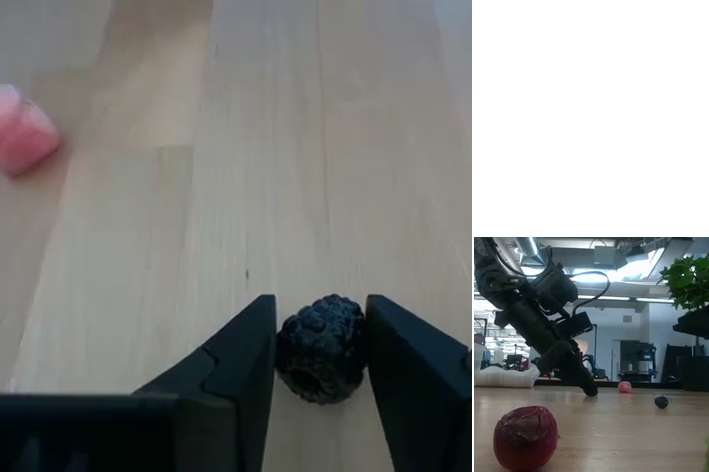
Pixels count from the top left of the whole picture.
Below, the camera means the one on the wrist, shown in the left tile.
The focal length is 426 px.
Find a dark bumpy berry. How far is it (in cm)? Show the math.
Location: (320, 346)
Opposite edges: (320, 299), (320, 404)
Size in pixels = 404 - 299 = 105 px
Actual size ≈ 2.5 cm
Depth = focal length * actual size / size in pixels = 426 * 2.5 / 105 = 10.1 cm
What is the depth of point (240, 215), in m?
0.14
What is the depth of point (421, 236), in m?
0.12
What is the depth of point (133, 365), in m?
0.12
